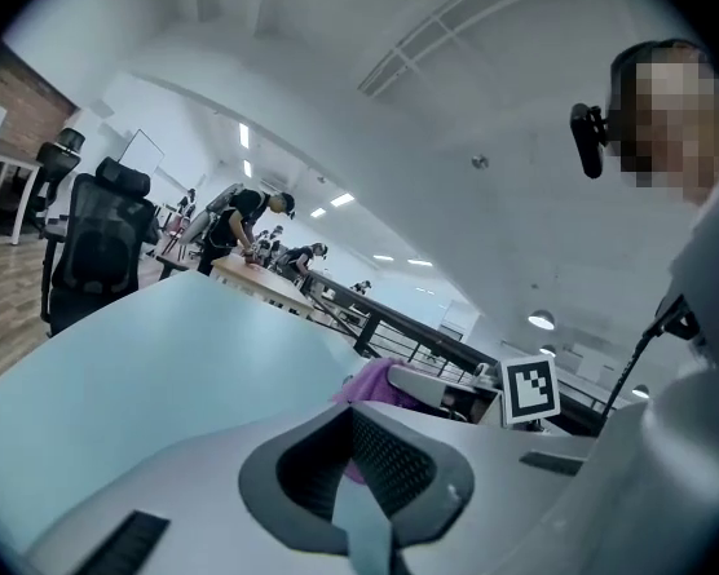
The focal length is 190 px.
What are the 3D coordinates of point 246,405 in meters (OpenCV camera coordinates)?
(-0.176, 0.183, 0.247)

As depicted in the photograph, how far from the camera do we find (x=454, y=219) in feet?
9.327

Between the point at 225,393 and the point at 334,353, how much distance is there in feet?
1.582

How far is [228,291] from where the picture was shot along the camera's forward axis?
2.290 feet

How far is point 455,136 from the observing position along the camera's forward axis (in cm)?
204.9

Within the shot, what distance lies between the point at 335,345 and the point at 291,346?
26.7 centimetres

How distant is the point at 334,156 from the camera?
6.638 ft

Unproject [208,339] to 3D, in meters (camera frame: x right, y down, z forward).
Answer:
(-0.321, 0.108, 0.344)

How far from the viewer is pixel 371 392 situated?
20.4 centimetres

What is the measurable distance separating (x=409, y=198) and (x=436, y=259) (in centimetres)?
110.2

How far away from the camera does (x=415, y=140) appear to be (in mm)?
2288

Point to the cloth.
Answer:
(373, 381)

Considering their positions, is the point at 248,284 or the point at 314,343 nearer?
the point at 314,343

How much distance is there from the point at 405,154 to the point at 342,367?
2.739 m

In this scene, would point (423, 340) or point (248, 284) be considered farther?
point (248, 284)

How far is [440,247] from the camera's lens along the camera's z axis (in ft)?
9.936

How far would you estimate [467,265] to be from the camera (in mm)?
3324

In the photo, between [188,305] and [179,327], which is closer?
[179,327]
